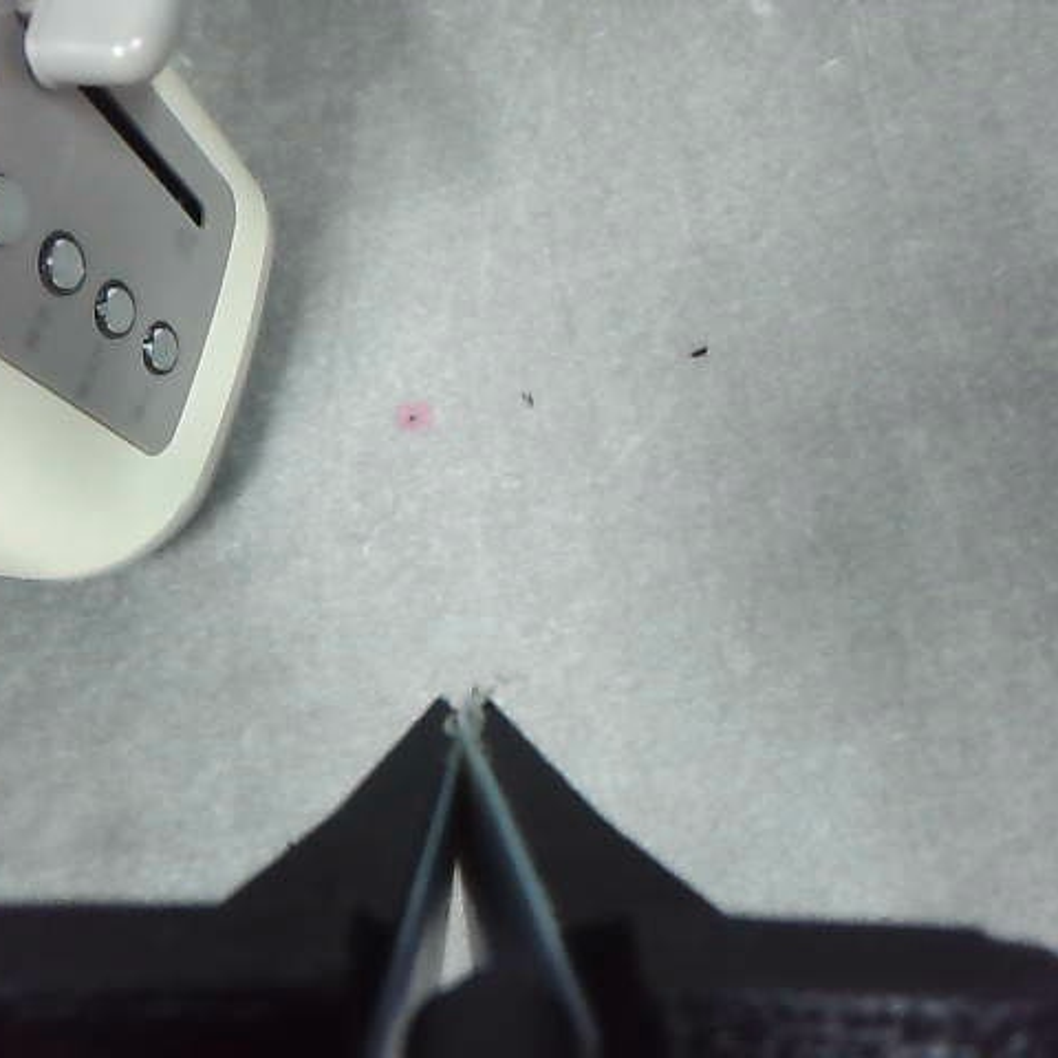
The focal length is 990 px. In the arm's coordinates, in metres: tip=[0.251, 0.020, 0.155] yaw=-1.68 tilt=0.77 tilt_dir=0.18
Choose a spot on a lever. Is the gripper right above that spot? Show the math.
Lever: pixel (100, 34)
Going straight down, the gripper lands at: (609, 806)
Offset right in the image ≈ -0.081 m
Offset up in the image ≈ 0.139 m
Image right, in the arm's axes = (cos(yaw), sin(yaw)) = (cos(-1.68), sin(-1.68)) = (-0.109, -0.994)
Image up, in the arm's axes = (-sin(yaw), cos(yaw)) = (0.994, -0.109)
Move = offset right × image right + offset up × image up = -0.081 × (-0.109, -0.994) + 0.139 × (0.994, -0.109) = (0.147, 0.065) m
Target = tip + move = (0.251, 0.020) + (0.147, 0.065) = (0.398, 0.085) m
Distance to move = √(0.147² + 0.065²) = 0.161 m
Lined up (within 0.02 m)? 0.161 ≥ 0.02, so no
